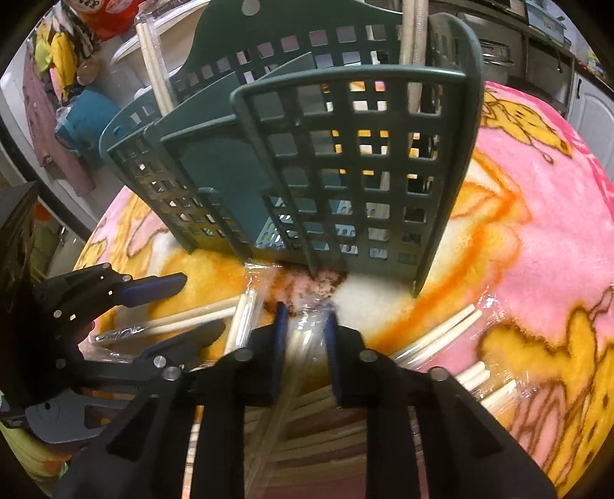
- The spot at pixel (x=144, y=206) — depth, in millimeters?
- Around 253 mm
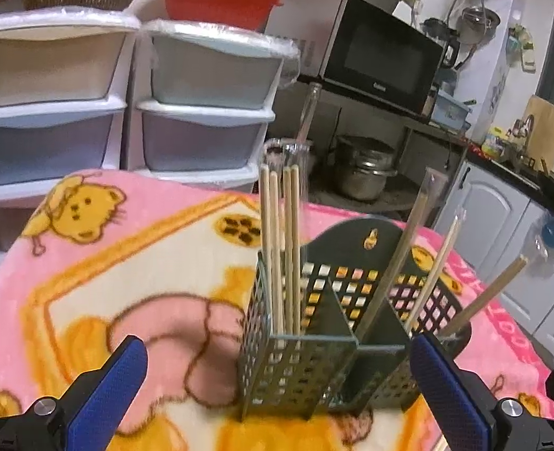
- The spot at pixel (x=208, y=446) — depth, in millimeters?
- Around 202 mm
